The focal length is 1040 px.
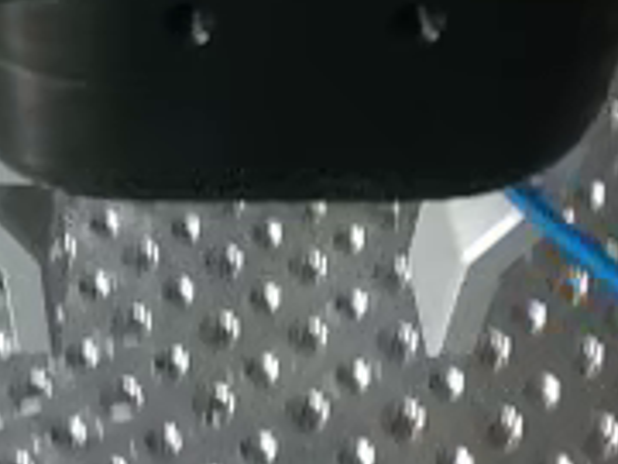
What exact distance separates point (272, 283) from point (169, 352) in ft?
0.103

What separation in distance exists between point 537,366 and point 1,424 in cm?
11.8

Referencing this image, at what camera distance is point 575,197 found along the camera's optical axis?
27.5 centimetres

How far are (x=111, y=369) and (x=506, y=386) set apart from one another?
8.6 centimetres

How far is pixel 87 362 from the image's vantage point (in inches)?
8.95

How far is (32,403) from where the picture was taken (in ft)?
0.720

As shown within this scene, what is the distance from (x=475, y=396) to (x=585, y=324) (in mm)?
35

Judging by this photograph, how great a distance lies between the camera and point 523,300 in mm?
251

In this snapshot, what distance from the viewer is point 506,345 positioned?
24.0 centimetres

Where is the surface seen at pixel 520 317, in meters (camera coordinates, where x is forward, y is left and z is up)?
(0.247, -0.048, -0.020)

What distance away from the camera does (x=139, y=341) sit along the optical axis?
23.2 centimetres

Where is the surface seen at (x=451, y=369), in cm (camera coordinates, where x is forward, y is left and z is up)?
(23.5, -3.1, -3.0)

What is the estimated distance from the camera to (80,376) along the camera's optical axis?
224 mm

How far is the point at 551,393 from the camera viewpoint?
23.4 cm

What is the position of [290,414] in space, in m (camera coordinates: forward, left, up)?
(0.224, 0.004, -0.039)

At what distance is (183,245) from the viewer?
0.826 feet
